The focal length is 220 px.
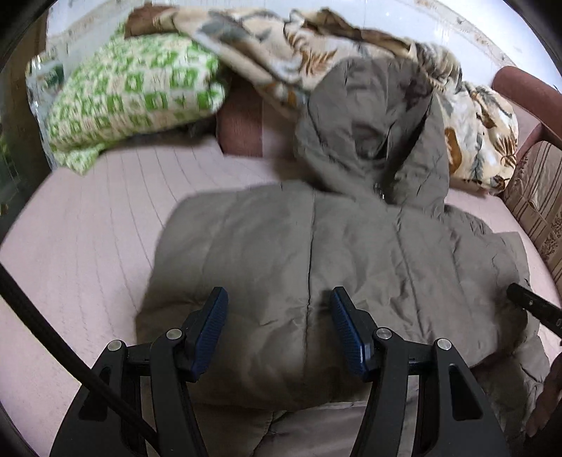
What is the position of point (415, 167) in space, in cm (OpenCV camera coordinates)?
(19.9, -9.8, 26.2)

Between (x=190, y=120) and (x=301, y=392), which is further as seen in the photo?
(x=190, y=120)

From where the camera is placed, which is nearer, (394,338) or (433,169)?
(394,338)

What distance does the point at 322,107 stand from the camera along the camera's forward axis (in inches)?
9.48

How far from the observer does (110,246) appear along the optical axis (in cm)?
21.2

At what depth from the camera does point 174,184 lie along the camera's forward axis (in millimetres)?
307

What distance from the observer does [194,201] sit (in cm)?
19.2

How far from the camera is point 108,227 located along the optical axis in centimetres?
23.3

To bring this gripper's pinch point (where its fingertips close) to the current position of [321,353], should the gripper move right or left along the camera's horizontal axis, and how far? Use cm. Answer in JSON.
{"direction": "right", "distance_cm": 2.3}

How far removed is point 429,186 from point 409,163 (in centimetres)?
4.5

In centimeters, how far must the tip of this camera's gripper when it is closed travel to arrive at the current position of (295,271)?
1.7

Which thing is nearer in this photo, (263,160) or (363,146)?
(363,146)

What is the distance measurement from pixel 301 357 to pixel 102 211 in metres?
0.34

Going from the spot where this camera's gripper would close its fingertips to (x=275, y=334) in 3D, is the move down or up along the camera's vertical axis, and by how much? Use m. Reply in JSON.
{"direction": "down", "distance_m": 0.021}

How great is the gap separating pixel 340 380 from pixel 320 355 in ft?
0.07

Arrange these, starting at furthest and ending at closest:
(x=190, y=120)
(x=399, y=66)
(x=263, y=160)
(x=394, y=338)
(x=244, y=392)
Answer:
1. (x=263, y=160)
2. (x=190, y=120)
3. (x=399, y=66)
4. (x=244, y=392)
5. (x=394, y=338)

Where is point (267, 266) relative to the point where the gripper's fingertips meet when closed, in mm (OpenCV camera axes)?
(-8, -14, 10)

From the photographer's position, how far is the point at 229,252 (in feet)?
0.49

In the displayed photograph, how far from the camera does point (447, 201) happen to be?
1.152 feet

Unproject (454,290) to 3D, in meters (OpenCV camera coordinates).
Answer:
(0.140, 0.045, 0.128)

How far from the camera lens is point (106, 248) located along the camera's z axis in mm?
210

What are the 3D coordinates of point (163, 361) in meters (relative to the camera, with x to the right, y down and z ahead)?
(-0.040, 0.044, 0.057)

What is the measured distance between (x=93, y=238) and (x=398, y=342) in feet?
1.11

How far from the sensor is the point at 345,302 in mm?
100

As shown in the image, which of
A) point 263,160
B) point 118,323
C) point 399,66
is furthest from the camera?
point 263,160

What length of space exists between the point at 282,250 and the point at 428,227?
0.468ft

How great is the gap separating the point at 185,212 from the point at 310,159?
0.538ft
